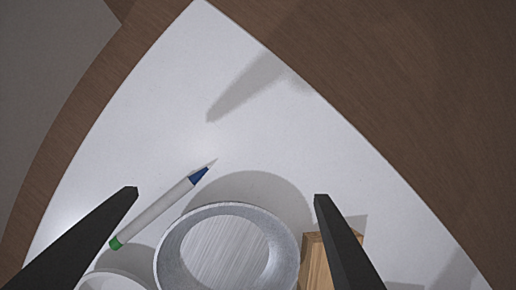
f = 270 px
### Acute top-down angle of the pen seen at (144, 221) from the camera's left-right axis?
around 38°

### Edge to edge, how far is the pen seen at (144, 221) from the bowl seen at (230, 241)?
around 1.4 cm

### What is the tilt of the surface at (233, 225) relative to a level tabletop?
around 0°

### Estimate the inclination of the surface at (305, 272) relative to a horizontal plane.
around 89°

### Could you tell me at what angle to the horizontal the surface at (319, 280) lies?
around 0°

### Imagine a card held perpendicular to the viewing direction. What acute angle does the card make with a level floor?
around 14°

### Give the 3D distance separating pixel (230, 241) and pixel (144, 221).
around 7.3 cm

